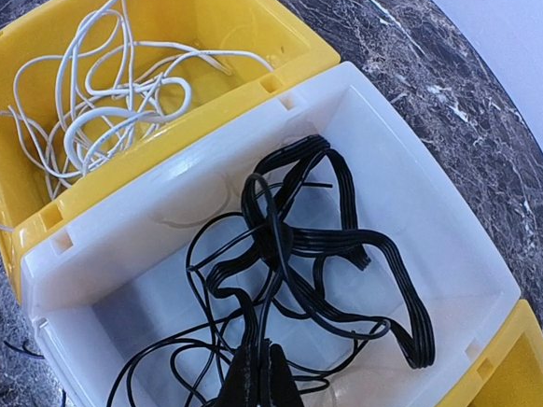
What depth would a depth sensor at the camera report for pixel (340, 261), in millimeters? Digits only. 169
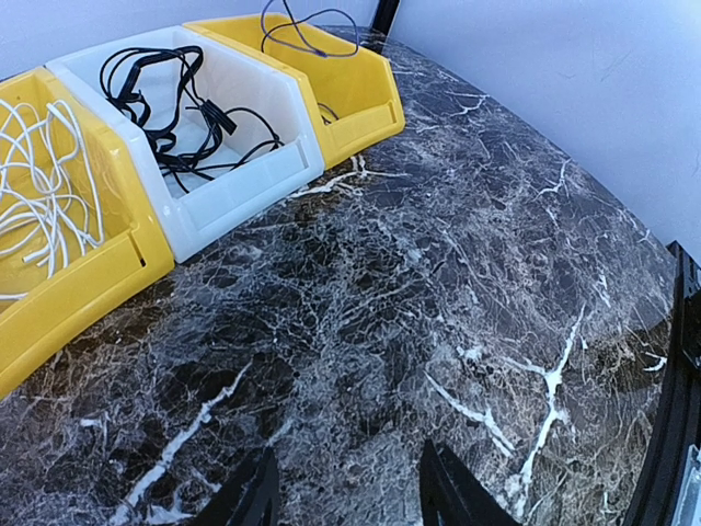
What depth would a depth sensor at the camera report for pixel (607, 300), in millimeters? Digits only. 294
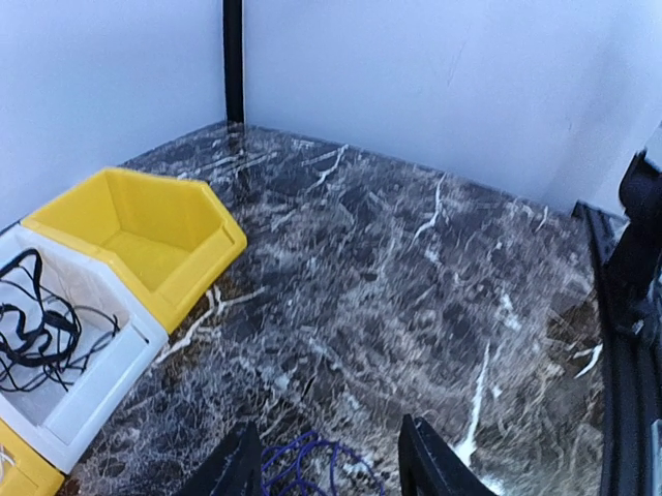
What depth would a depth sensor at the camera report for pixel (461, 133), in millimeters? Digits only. 549
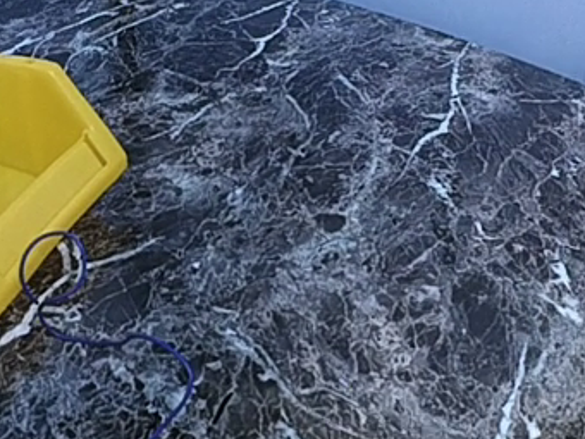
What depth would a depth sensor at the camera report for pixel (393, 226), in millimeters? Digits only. 328
